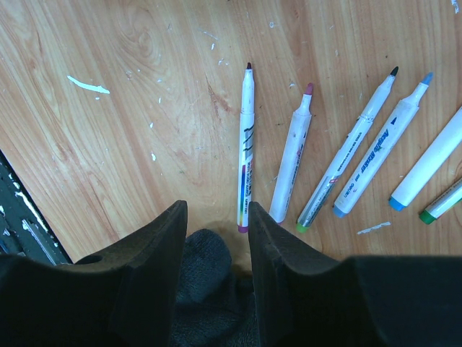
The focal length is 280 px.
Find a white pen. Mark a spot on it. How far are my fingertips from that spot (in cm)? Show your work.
Where the fingertips would meet: pixel (216, 208), depth ≈ 14.9 cm
White pen: pixel (406, 108), depth ≈ 17.7 cm
Ahead = object depth - fingertip depth = 17.7 - 14.9 = 2.8 cm
Right of the fingertips ≈ 12.0 cm
Down from the fingertips ≈ -6.0 cm
Total distance = √(ahead² + right² + down²) = √(2.8² + 12.0² + (-6.0)²) = 13.7 cm
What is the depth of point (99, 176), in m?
0.243
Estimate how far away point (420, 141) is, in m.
0.192
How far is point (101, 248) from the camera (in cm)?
27.9
